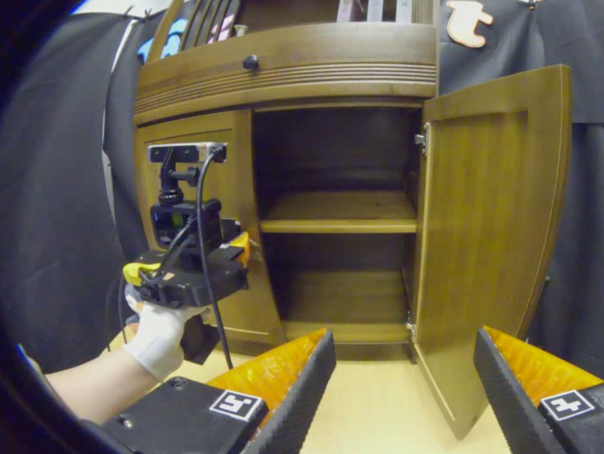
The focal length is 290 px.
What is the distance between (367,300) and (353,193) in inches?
12.07

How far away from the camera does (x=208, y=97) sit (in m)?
0.415

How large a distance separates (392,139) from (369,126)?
0.075 metres

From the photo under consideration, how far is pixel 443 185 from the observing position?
31.1cm

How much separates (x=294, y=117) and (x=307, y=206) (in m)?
0.345

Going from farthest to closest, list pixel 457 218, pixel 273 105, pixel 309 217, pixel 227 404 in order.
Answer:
pixel 309 217, pixel 273 105, pixel 457 218, pixel 227 404

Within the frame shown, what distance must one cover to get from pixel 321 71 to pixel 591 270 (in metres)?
0.984

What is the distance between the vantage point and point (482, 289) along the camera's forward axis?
210mm

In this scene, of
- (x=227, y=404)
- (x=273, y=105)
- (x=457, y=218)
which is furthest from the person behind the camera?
(x=273, y=105)

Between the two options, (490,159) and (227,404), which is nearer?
(227,404)

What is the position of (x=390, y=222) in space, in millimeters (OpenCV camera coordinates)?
(144, -9, 446)

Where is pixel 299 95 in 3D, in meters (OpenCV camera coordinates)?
(-0.019, -0.217, 0.382)

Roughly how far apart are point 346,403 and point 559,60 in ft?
4.557

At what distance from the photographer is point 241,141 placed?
1.425 feet

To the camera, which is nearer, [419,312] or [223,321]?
[419,312]

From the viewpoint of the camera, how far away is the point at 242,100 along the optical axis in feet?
1.327

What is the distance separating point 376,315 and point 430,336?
22.2cm

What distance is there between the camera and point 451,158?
0.273 metres

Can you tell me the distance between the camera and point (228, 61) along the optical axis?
1.274ft

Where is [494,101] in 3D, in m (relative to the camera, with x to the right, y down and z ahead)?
(0.134, -0.111, 0.154)

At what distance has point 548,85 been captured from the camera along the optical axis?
0.277 ft

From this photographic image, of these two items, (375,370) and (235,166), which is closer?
(235,166)

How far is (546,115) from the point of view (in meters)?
0.095
